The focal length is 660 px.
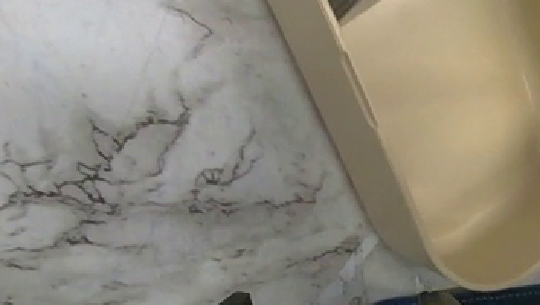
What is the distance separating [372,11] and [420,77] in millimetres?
33

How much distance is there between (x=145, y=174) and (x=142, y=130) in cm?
1.4

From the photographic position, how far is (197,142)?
0.741 ft

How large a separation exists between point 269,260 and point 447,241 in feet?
0.253

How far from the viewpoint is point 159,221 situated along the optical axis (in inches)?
8.81

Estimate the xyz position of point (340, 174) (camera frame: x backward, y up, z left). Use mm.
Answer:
(-247, -8, -27)

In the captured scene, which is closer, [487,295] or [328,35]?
[328,35]

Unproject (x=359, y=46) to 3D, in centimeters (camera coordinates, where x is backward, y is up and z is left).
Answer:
(-24.2, 3.8, -3.3)

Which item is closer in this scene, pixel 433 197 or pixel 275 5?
pixel 275 5

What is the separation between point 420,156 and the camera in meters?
0.260

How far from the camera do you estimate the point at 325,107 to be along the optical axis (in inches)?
8.85

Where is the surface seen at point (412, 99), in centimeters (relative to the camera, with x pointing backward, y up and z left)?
(-25.5, 2.0, -5.6)

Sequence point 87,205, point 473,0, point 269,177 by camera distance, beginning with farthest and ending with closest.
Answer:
1. point 473,0
2. point 269,177
3. point 87,205

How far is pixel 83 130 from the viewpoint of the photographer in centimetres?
21.2

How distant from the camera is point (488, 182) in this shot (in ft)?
0.889

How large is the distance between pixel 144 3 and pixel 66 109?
4.0 centimetres

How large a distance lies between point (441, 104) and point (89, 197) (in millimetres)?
136

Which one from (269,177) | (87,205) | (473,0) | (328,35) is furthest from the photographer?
(473,0)

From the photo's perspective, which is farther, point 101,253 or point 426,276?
point 426,276

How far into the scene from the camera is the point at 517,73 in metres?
0.270

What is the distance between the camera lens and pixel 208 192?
22.9cm

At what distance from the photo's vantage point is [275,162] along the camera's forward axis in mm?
237

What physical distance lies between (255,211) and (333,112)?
45 millimetres
